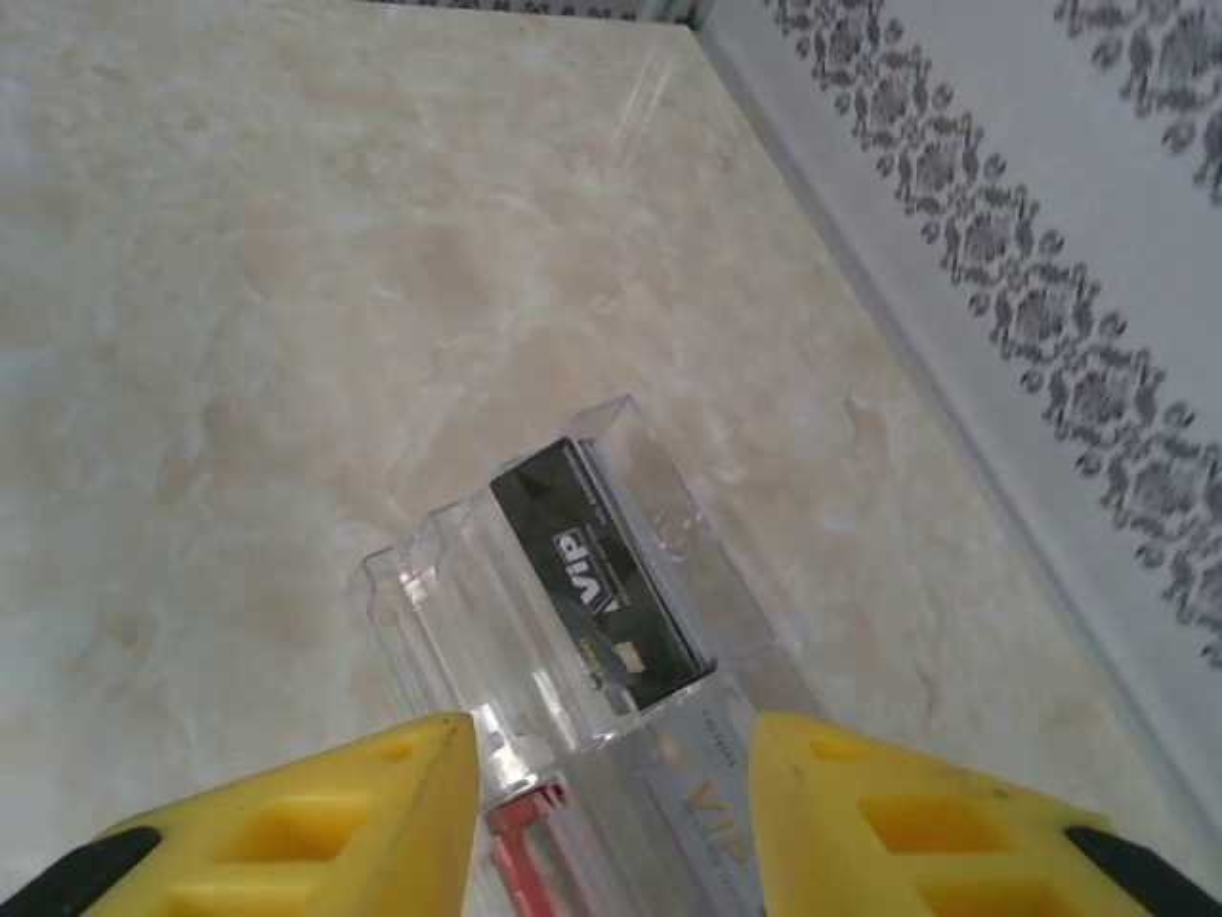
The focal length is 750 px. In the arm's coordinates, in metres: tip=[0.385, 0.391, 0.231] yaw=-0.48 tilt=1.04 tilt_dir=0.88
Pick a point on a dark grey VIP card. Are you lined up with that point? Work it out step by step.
Dark grey VIP card: pixel (583, 554)
Spot straight below the gripper: (403, 865)
Gap right in the picture ≈ 0.037 m
Gap up in the picture ≈ 0.091 m
Picture right, in the arm's axes = (cos(yaw), sin(yaw)) = (cos(-0.48), sin(-0.48)) = (0.887, -0.462)
Picture up, in the arm's axes = (-sin(yaw), cos(yaw)) = (0.462, 0.887)
Move = gap right × picture right + gap up × picture up = 0.037 × (0.887, -0.462) + 0.091 × (0.462, 0.887) = (0.075, 0.064) m
New position = tip + move = (0.385, 0.391) + (0.075, 0.064) = (0.460, 0.455) m
Length of the move = √(0.075² + 0.064²) = 0.099 m
Lined up (within 0.02 m)? 0.099 ≥ 0.02, so no
